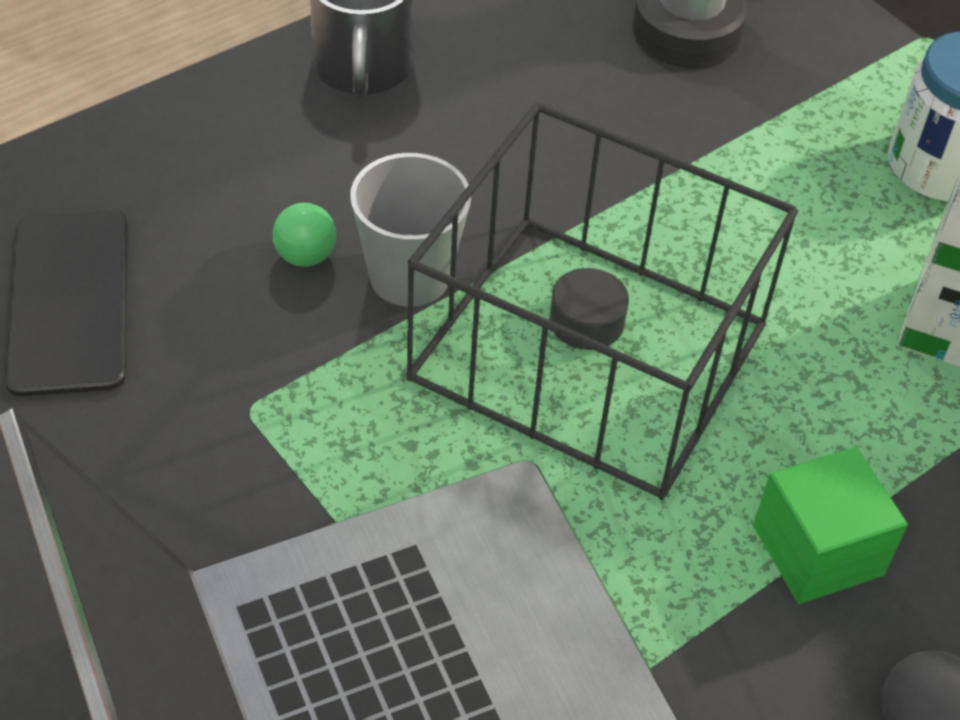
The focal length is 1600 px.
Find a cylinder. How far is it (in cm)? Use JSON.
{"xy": [590, 305], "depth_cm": 104.7}
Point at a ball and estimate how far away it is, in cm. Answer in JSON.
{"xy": [304, 234], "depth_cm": 106.3}
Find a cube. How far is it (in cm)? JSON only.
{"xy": [828, 524], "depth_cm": 91.0}
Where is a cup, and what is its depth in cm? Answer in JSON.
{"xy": [407, 210], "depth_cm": 108.5}
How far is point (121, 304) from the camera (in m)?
1.06
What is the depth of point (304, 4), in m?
2.64
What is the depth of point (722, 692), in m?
0.91
